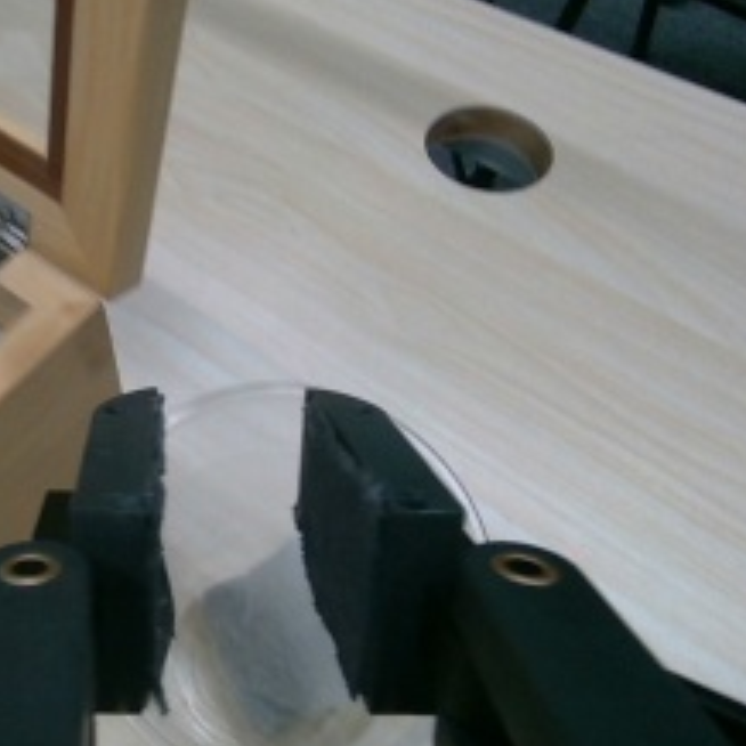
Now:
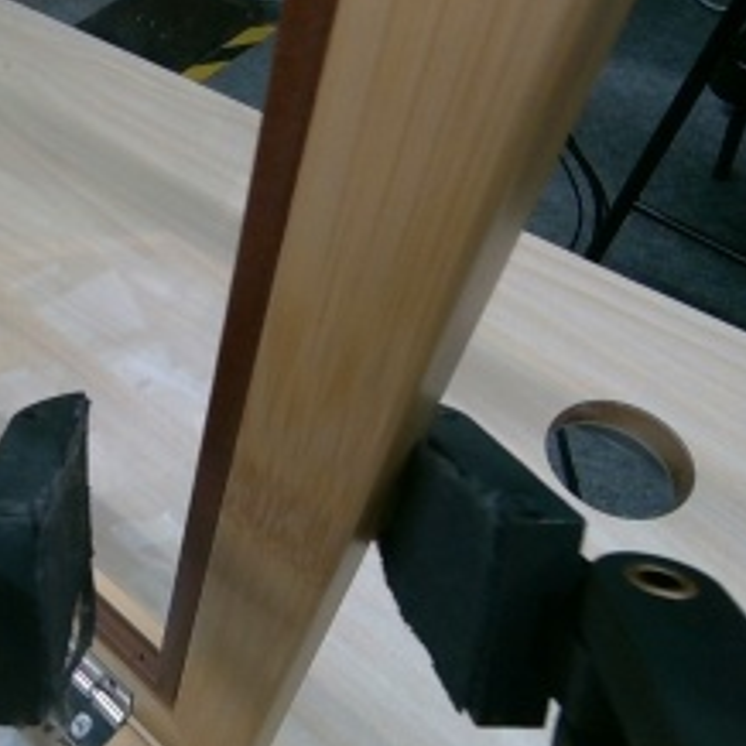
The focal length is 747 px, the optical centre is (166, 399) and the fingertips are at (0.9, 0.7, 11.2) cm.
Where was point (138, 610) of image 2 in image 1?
[23, 130]
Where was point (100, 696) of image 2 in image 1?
[3, 234]
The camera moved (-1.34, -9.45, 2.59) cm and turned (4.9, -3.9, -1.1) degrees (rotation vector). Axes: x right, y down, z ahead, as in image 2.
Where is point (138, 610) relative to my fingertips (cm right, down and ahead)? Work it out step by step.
Match in image 1: (23, 130)
Lens distortion: small
With the camera's turn undone = (23, 130) rotated by (-4.9, 3.9, 1.1) degrees = (83, 200)
Disparity in y = 200 - 610 = -410 px
Pixels from centre = 200 - 399 = -199 px
Depth = (focal length * move down - pixels from centre * move ahead) / disparity = (747 * (-9.45) - (-199) * 2.59) / (-410) = (-7059.15 - (-515.41)) / (-410) = -6543.74 / (-410) = 16.0 cm
Right of the camera = (x - centre x) * depth / focal length = (138 - 166) * 16.0 / 747 = -0.6 cm
Down from the camera = (y - centre y) * depth / focal length = (610 - 399) * 16.0 / 747 = 4.5 cm
From the fingertips = (right, down, depth) - fingertips = (-0.6, 4.5, 16.0) - (0.9, 0.7, 11.2) = (-1.5, 3.8, 4.8) cm
Is that point where the fingertips would close? no
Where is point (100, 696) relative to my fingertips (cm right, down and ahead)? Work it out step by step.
Match in image 1: (3, 234)
Lens distortion: small
With the camera's turn undone = (3, 234) rotated by (-4.9, 3.9, 1.1) degrees = (60, 299)
Disparity in y = 299 - 696 = -397 px
Pixels from centre = 299 - 399 = -100 px
Depth = (focal length * move down - pixels from centre * move ahead) / disparity = (747 * (-9.45) - (-100) * 2.59) / (-397) = (-7059.15 - (-259)) / (-397) = -6800.15 / (-397) = 17.1 cm
Right of the camera = (x - centre x) * depth / focal length = (100 - 166) * 17.1 / 747 = -1.5 cm
Down from the camera = (y - centre y) * depth / focal length = (696 - 399) * 17.1 / 747 = 6.8 cm
From the fingertips = (right, down, depth) - fingertips = (-1.5, 6.8, 17.1) - (0.9, 0.7, 11.2) = (-2.4, 6.1, 5.9) cm
Is that point where the fingertips would close? no
